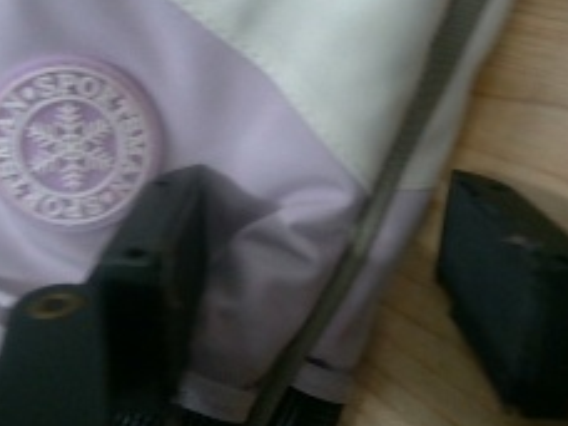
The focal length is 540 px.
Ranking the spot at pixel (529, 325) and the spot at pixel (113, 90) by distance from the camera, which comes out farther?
the spot at pixel (113, 90)
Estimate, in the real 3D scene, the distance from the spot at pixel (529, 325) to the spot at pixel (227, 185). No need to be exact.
0.05 m
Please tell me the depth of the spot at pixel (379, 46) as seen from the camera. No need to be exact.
0.09 m
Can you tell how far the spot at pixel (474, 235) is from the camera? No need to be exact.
0.08 m
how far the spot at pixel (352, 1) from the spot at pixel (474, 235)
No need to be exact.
0.04 m
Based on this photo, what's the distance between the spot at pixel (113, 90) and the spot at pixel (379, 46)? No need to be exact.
0.04 m
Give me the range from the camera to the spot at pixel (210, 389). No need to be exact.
0.09 m
